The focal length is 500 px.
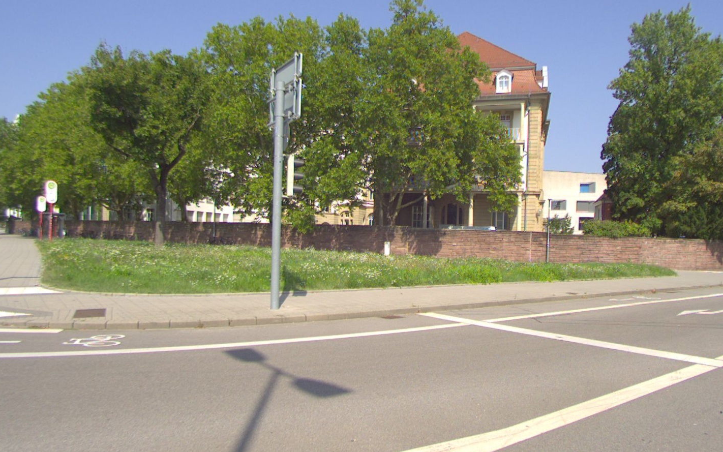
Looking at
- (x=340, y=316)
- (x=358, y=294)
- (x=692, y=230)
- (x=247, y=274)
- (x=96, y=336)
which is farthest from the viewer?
(x=692, y=230)

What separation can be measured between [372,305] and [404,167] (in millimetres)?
32412

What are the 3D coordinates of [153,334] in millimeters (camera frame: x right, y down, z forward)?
(-3317, 1667, 8080)

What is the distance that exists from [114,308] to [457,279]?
10.9 metres

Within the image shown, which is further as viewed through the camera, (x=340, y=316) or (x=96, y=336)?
(x=340, y=316)

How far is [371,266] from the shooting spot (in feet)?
59.4

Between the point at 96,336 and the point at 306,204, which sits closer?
the point at 96,336

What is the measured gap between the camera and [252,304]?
10745mm

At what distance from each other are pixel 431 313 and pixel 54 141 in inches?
2070

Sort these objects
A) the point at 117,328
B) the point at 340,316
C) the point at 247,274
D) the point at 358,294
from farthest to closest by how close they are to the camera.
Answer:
the point at 247,274
the point at 358,294
the point at 340,316
the point at 117,328

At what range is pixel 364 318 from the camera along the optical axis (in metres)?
10.4

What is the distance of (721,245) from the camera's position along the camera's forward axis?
3841cm

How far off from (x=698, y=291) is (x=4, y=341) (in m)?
21.8

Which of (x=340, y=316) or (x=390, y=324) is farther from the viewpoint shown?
(x=340, y=316)

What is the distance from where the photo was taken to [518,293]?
15.2 meters

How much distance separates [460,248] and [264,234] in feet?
56.9

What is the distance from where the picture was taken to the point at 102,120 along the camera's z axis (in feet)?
76.4

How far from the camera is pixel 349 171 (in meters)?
35.3

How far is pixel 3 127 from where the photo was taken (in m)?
56.9

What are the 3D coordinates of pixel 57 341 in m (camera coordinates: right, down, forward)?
(-4.39, 1.62, 7.31)

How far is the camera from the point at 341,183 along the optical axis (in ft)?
125

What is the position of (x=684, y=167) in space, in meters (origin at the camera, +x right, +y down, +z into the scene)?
(25.72, -4.49, 39.93)

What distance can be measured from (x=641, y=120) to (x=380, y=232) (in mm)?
29320
